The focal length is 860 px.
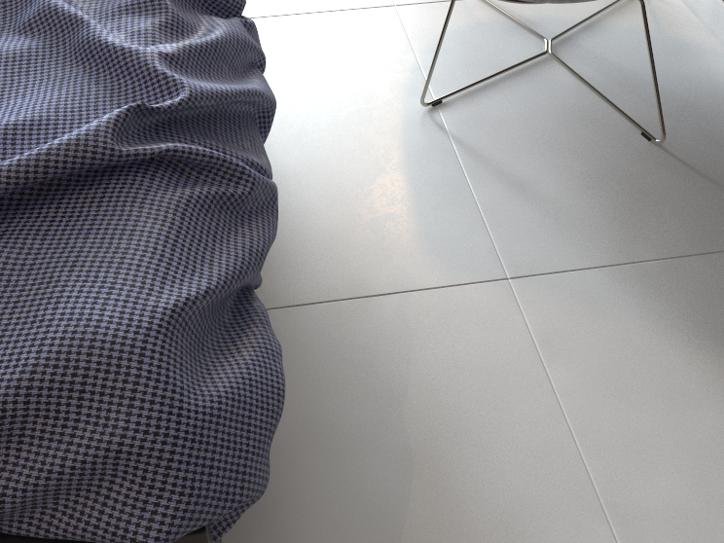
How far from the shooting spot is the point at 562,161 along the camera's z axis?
203 cm

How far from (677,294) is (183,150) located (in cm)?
107

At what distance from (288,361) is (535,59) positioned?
3.84ft

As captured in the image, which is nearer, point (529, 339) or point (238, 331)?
point (238, 331)

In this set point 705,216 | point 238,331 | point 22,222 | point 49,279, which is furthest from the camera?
point 705,216

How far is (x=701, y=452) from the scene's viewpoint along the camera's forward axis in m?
1.54

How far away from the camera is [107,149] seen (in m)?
1.14

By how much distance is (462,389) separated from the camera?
5.26 feet

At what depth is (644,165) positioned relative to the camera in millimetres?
2023

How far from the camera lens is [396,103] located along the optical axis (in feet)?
7.09

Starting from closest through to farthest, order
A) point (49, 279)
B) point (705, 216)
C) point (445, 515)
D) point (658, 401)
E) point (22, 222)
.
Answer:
point (49, 279)
point (22, 222)
point (445, 515)
point (658, 401)
point (705, 216)

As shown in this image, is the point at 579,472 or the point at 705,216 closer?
the point at 579,472

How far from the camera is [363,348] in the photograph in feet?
5.44

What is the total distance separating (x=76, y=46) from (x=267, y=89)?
13.3 inches

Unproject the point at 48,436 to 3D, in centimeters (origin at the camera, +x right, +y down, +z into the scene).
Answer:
(-36, 19, 100)

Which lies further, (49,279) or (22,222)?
(22,222)

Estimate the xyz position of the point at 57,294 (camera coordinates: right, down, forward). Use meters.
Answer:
(-0.37, 0.03, 1.05)

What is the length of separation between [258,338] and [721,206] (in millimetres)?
1211

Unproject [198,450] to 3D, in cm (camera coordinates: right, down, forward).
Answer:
(-19, 21, 103)

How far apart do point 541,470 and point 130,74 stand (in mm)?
935

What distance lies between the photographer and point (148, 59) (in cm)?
129

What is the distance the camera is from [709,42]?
238 cm

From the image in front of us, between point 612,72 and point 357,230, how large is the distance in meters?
0.91
